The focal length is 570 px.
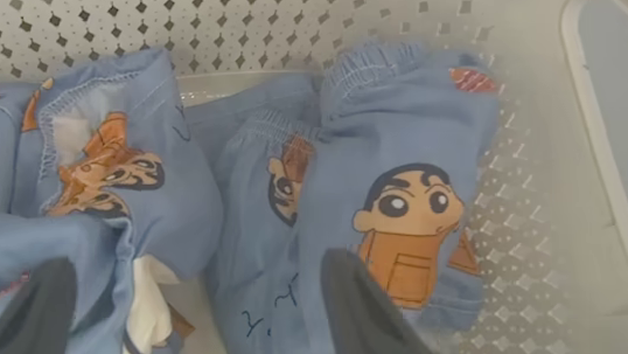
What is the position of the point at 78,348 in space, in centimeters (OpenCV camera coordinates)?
(-7.4, 5.4, 16.9)

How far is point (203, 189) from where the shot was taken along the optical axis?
0.23 meters

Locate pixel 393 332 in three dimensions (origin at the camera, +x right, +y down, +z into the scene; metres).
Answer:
(0.011, 0.022, 0.084)

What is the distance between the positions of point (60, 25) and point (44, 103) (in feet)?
0.11

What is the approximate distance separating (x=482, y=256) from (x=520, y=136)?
0.182ft

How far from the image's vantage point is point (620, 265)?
0.661ft

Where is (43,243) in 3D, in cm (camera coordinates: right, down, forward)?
(-8.5, 2.1, 17.0)

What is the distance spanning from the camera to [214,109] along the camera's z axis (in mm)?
282

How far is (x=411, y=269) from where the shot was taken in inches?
7.69

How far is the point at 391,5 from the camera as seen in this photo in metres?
0.25

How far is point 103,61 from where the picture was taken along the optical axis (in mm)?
252

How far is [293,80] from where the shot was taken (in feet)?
0.91

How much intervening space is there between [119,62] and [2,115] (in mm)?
57

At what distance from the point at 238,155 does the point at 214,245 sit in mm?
43

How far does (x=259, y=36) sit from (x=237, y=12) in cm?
2.0

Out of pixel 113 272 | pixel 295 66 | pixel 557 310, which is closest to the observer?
pixel 113 272

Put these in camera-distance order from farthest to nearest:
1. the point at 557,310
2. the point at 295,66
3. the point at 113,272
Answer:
the point at 295,66 → the point at 557,310 → the point at 113,272

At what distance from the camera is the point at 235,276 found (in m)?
0.25

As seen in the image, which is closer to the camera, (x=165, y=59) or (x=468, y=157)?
(x=468, y=157)

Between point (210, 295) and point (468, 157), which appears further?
point (210, 295)

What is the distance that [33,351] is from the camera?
0.08 meters

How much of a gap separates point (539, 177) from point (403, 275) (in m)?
0.07

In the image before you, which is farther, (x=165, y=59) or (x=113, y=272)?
(x=165, y=59)
